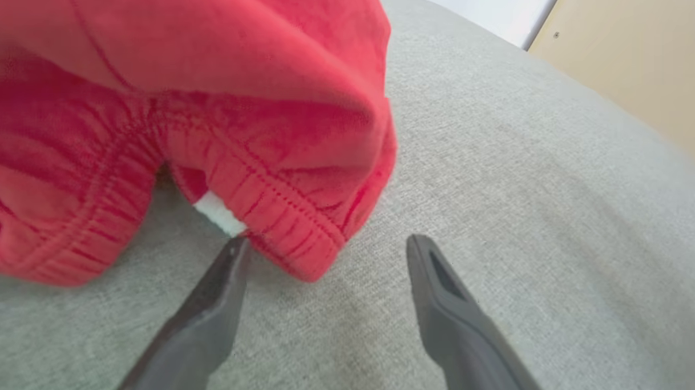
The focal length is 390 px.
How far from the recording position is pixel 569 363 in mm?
141

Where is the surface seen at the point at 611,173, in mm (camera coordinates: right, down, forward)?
(181, -14, 276)

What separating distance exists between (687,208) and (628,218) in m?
0.089

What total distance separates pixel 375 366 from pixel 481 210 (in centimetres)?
10.2

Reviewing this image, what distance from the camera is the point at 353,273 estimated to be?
129 millimetres

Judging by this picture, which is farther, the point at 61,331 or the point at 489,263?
the point at 489,263

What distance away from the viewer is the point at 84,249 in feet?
0.288

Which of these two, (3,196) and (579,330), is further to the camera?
(579,330)

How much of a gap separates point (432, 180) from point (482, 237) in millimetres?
35

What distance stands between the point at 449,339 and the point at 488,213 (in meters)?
0.118

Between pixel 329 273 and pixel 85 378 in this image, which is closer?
pixel 85 378

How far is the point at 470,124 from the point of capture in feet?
0.805

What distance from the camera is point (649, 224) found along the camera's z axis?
247 millimetres

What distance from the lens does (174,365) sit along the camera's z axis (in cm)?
6.5

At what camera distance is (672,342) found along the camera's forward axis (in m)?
0.178

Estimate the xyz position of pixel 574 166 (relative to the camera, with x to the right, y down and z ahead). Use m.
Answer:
(0.147, -0.018, 0.262)

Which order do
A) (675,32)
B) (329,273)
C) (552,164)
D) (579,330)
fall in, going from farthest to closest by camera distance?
(675,32)
(552,164)
(579,330)
(329,273)

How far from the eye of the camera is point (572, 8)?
1.202 metres

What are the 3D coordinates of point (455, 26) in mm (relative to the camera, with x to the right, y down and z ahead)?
(110, -172, 421)

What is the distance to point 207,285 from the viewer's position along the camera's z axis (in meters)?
0.085

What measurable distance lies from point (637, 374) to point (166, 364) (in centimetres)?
18.1

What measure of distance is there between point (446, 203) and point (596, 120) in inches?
9.79

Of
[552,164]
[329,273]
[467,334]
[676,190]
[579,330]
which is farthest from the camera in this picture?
[676,190]
